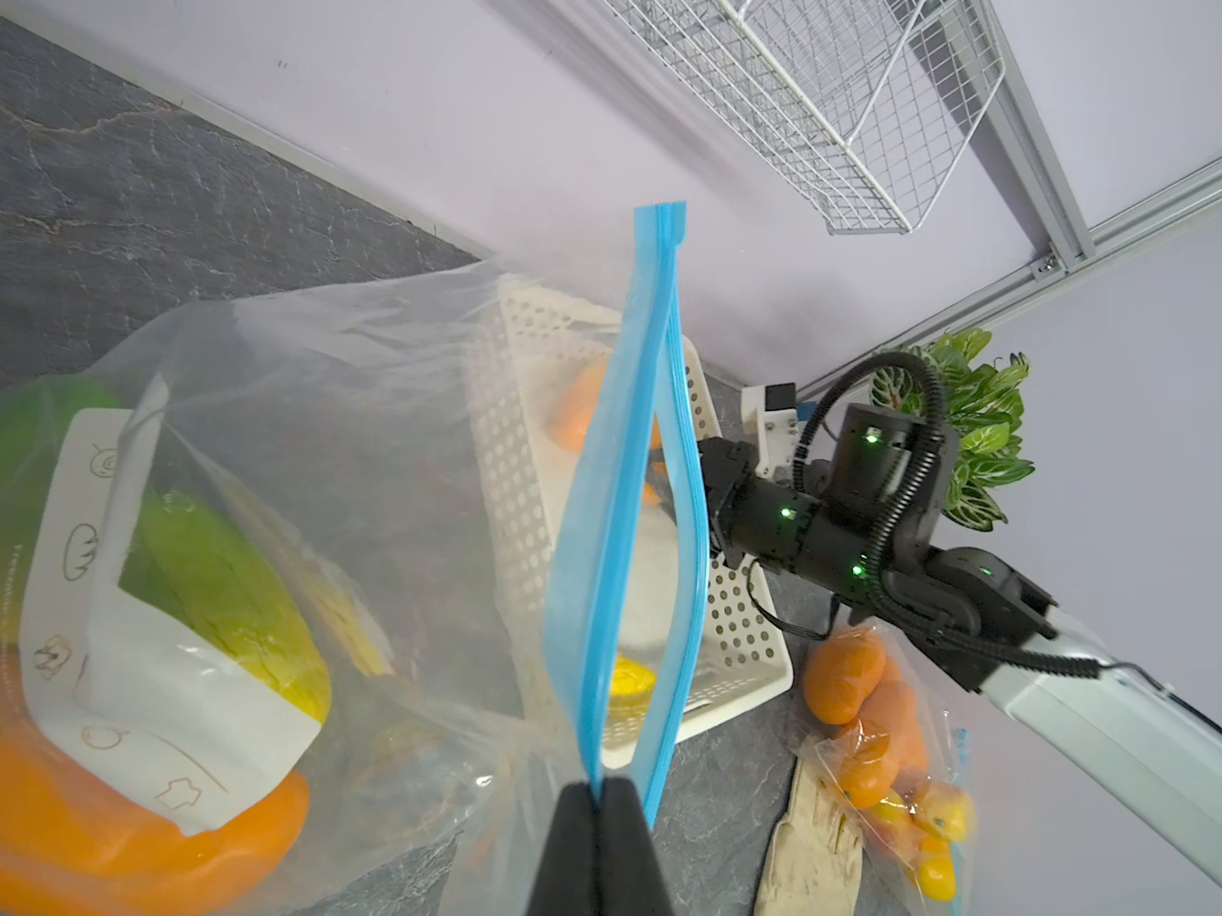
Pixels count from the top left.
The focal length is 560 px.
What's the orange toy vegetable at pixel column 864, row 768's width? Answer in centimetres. 6.4 centimeters
